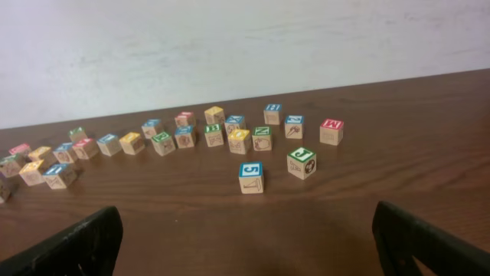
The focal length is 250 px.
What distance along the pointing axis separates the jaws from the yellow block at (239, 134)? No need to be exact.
31 cm
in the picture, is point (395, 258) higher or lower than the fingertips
lower
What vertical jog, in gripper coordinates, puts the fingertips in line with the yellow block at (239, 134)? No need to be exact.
10 cm down
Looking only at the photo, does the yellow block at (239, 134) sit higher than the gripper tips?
yes
